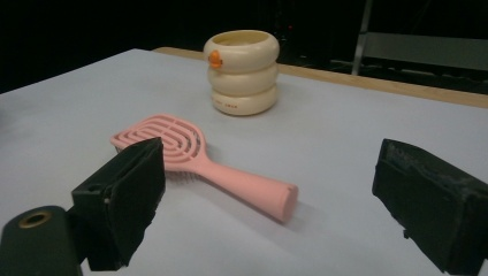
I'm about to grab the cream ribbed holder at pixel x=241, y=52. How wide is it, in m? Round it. 0.10 m
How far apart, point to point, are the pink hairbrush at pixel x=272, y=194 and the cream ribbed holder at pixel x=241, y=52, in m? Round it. Best guess: 0.19 m.
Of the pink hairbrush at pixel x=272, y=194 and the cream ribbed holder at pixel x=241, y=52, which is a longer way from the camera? The cream ribbed holder is further away.
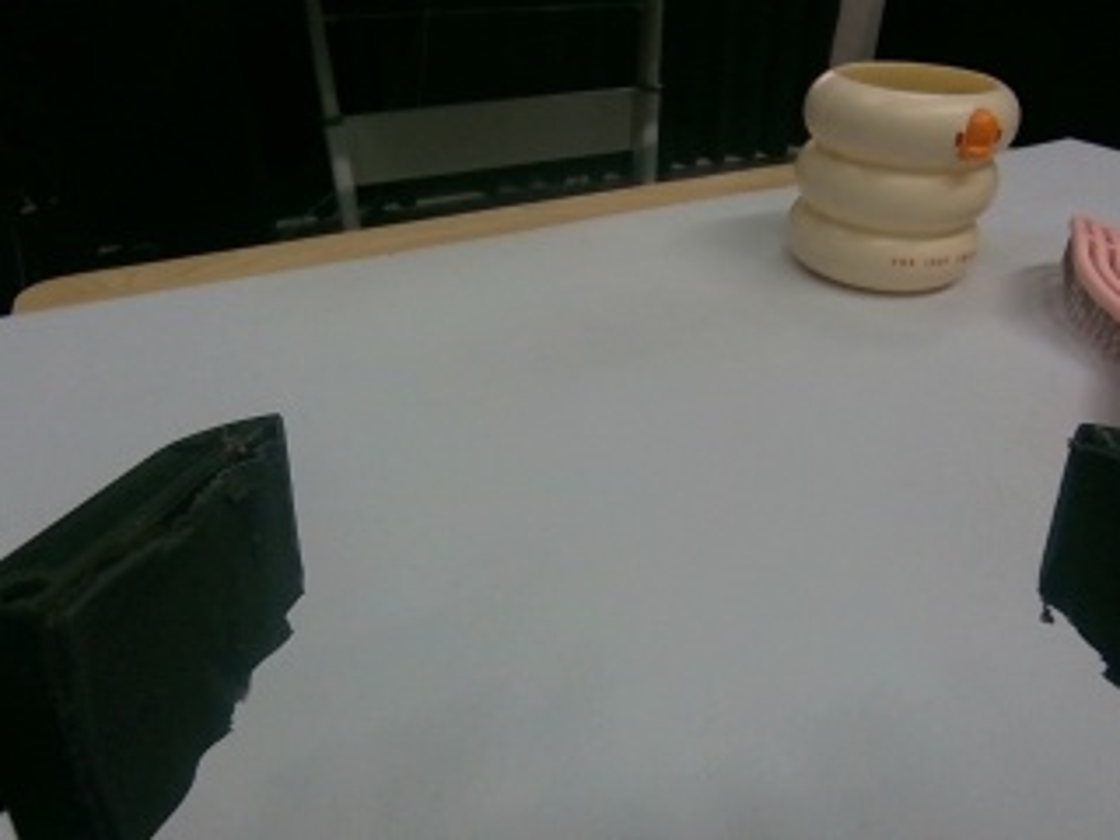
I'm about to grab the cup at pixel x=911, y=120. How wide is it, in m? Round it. 0.10 m
